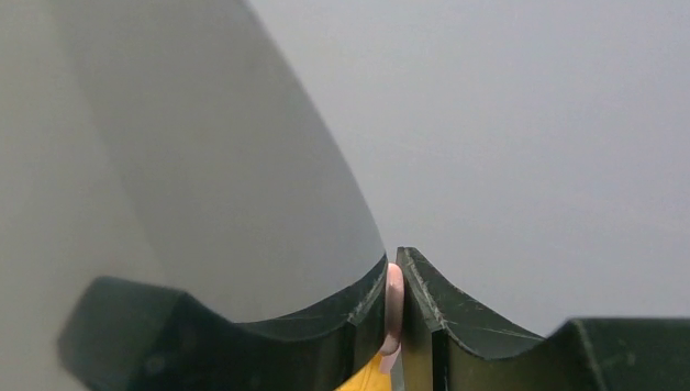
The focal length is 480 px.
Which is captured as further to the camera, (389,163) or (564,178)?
(389,163)

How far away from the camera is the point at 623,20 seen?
36.7 cm

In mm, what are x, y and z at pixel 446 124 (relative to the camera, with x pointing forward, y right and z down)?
(467, 100, -70)

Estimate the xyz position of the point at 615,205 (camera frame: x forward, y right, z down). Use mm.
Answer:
(440, 255, 10)

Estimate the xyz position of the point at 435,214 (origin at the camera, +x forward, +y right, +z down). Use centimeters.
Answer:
(52.5, 10.0, 2.1)

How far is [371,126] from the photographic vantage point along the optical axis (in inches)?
19.73

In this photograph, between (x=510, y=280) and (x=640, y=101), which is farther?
(x=510, y=280)

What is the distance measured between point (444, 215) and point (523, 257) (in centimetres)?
9.5

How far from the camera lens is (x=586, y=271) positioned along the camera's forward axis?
1.593ft

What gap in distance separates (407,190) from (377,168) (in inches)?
1.60

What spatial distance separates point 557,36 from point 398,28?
0.455ft

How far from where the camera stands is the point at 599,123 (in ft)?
1.34

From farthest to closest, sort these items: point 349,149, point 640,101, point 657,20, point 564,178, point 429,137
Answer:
point 349,149 → point 429,137 → point 564,178 → point 640,101 → point 657,20

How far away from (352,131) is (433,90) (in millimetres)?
102

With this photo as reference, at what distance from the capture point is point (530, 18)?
39.2 centimetres

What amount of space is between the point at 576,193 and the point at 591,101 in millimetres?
92

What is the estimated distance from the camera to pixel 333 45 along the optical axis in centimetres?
47.4

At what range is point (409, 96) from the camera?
467mm

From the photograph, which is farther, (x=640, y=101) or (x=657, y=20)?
(x=640, y=101)

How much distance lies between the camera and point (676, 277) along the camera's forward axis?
1.477 ft

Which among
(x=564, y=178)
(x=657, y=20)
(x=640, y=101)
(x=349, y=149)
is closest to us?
(x=657, y=20)

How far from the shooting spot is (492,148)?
46.0 centimetres

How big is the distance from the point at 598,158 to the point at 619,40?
10.5 centimetres
